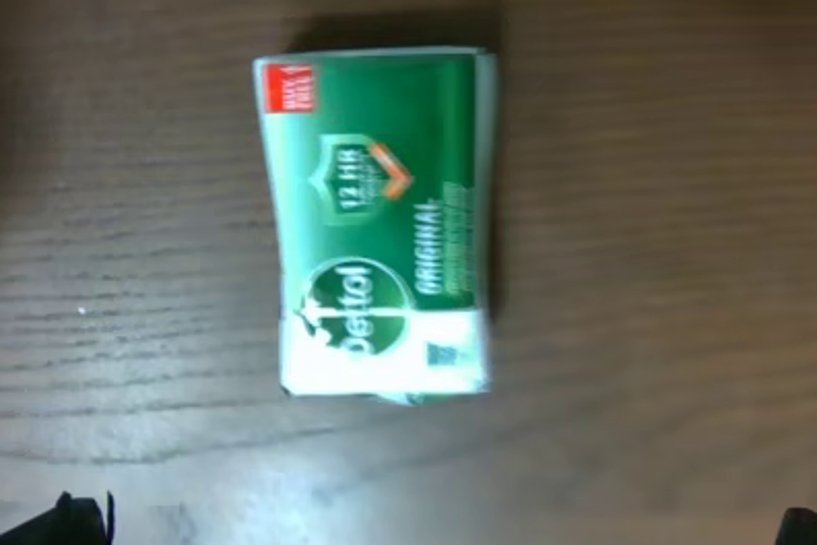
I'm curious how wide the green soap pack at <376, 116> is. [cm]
Roughly 5.0 cm.
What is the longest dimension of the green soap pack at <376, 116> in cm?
About 8.4 cm, I think.
